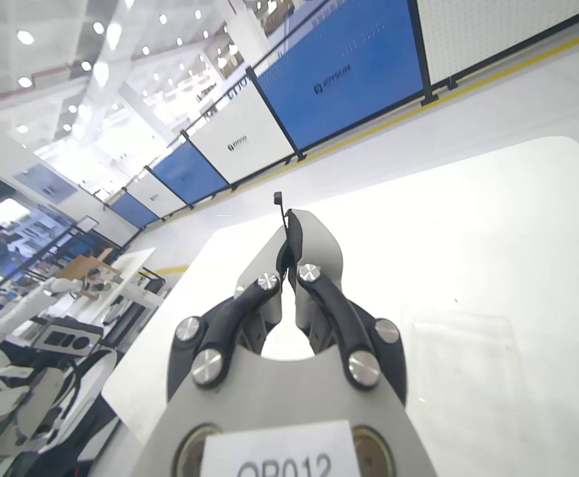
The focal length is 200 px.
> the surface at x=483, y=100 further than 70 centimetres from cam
Yes.
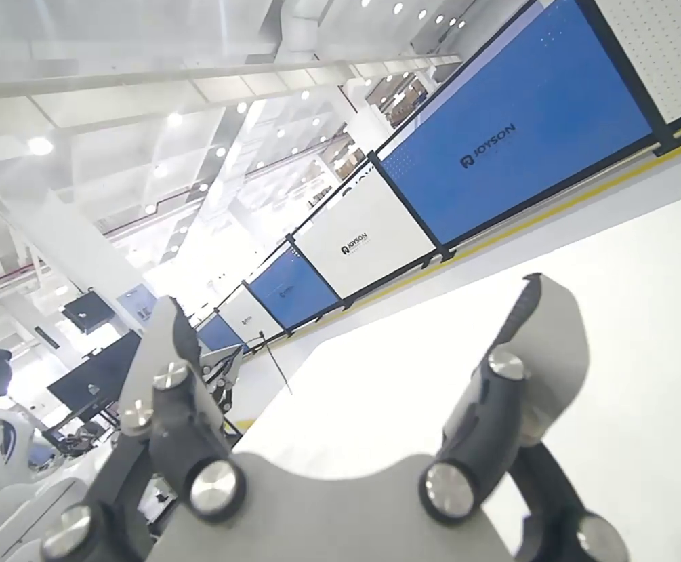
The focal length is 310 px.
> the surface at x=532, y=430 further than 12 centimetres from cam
No.
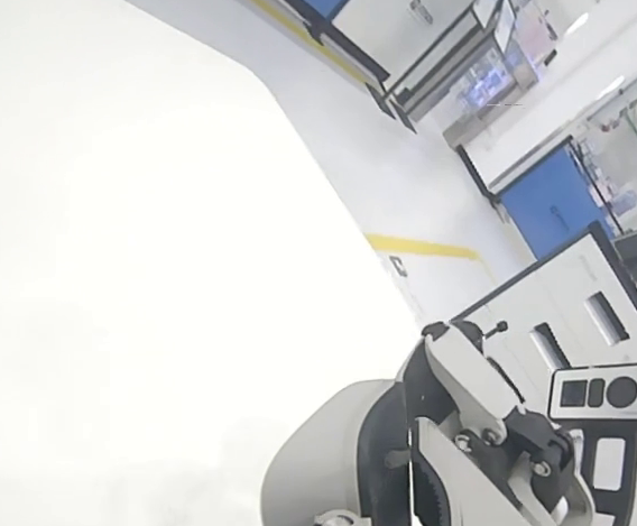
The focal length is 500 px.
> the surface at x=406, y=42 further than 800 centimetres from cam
No.
